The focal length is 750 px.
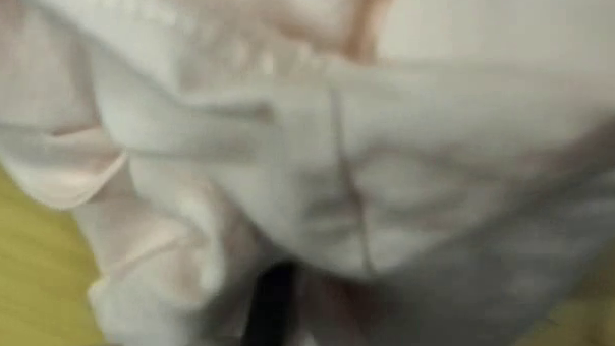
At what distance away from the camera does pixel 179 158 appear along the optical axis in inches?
6.06

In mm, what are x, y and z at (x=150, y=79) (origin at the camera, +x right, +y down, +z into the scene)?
(-30, -18, 148)

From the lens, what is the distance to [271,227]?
151 mm

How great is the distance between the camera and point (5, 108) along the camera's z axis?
0.160 m

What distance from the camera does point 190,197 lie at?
0.509ft

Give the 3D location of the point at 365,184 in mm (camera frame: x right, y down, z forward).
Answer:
(12, 2, 149)

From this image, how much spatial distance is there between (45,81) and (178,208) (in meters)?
0.038

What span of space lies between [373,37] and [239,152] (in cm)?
3.7

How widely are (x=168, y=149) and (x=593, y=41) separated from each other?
0.089 meters

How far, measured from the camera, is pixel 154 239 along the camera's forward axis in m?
0.169

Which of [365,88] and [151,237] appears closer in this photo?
[365,88]

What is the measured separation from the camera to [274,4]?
15.5 centimetres

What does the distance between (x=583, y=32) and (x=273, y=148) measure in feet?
0.223

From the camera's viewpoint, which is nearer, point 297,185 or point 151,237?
point 297,185

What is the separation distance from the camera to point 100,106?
158 mm

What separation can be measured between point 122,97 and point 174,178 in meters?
0.019

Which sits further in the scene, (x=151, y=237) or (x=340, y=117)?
(x=151, y=237)

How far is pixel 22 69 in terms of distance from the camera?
15.9 cm

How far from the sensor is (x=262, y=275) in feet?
0.513

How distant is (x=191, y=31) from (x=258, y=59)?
0.013 meters

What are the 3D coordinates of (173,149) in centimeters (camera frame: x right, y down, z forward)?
(-2.6, -0.5, 15.2)
